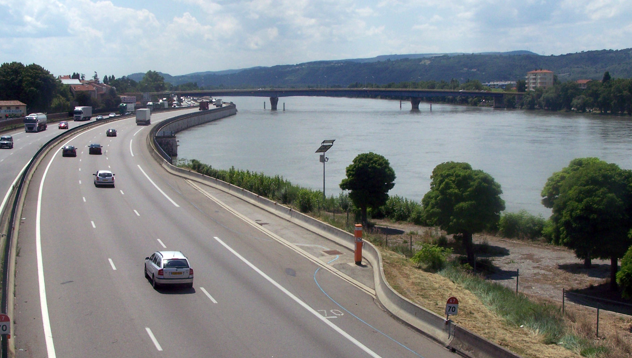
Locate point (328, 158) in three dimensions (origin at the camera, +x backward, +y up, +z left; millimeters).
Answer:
(-71793, 2452, -1576)

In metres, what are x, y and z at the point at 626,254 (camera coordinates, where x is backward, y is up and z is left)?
(-21.37, -2.71, -11.21)

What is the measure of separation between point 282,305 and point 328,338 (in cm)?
305

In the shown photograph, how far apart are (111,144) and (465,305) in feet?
195

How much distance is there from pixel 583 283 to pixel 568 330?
39.1ft

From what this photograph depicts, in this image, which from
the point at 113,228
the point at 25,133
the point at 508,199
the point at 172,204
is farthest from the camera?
the point at 25,133

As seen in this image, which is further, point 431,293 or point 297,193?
point 297,193

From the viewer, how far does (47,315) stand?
16459 mm

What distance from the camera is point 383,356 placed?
14.4 metres

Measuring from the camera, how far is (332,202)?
136 ft

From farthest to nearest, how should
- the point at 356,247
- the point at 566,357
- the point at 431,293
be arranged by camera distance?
the point at 356,247 → the point at 431,293 → the point at 566,357

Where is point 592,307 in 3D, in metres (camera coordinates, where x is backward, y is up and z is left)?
(-23.07, -5.02, -10.78)

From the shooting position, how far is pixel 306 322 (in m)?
16.7

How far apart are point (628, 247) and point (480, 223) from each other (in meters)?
7.20

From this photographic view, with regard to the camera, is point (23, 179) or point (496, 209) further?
point (23, 179)

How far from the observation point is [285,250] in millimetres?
25958

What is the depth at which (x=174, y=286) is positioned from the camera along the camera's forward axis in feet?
63.0

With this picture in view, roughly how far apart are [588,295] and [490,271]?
4691mm

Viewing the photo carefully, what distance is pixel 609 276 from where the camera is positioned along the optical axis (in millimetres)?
28505

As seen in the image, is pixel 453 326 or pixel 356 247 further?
pixel 356 247

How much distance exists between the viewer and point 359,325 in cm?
1684

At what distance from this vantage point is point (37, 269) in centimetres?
2098

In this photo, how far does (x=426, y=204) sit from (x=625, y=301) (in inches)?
493
